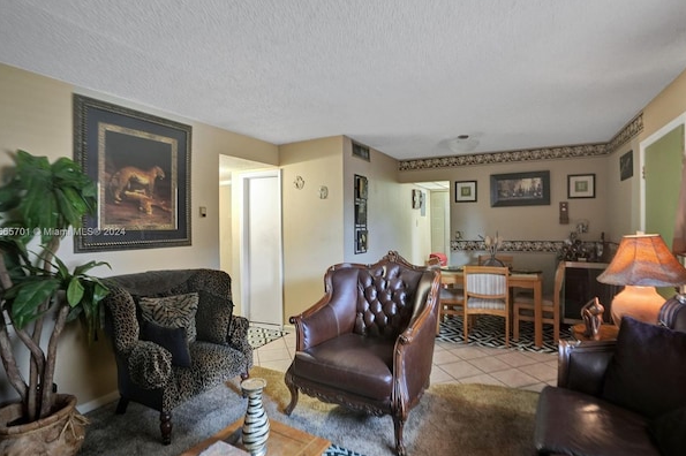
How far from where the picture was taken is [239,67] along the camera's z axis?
2.33 metres

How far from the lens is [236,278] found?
4.90 metres

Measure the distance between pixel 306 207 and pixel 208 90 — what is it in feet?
6.42

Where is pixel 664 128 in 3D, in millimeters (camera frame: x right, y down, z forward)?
(2522, -781, 2697)

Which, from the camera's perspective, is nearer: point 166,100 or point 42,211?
point 42,211

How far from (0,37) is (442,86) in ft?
9.02

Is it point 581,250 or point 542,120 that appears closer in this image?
point 542,120

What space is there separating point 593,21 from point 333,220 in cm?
296

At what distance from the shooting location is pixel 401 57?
2.19 meters

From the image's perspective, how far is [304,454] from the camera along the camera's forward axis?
1417mm

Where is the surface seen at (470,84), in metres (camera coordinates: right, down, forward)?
(0.97, -1.09, 2.63)

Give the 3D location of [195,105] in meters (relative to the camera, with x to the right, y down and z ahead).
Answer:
(-1.28, -1.07, 3.04)

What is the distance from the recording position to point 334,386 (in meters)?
2.13

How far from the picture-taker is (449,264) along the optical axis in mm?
5707

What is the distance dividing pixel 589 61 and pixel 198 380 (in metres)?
3.28

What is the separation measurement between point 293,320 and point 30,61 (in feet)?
7.68

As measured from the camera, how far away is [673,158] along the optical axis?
255 cm

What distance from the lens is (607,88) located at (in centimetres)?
273

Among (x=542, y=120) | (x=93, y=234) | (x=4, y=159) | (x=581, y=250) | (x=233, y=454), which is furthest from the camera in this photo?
(x=581, y=250)

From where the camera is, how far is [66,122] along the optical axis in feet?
8.19

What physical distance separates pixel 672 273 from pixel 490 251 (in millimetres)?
3281

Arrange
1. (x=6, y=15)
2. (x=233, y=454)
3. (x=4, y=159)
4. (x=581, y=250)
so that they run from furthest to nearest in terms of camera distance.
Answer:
1. (x=581, y=250)
2. (x=4, y=159)
3. (x=6, y=15)
4. (x=233, y=454)

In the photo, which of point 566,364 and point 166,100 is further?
point 166,100
